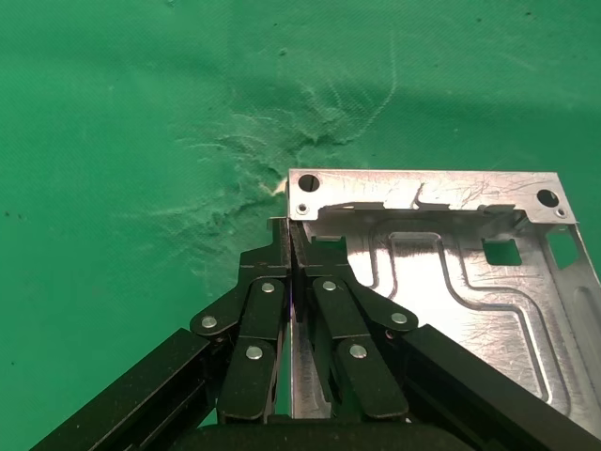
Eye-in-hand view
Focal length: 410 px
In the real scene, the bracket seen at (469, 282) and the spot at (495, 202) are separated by 31 millimeters, point to point.
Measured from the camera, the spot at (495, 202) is 155 millimeters away.
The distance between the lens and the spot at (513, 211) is 157 millimeters.
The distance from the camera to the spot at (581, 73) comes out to 199 millimeters.
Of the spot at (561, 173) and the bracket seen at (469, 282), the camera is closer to the bracket seen at (469, 282).
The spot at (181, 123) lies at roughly 178 millimeters from the camera.
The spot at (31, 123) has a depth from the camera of 171 millimeters.
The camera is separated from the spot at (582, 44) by 199 millimeters.
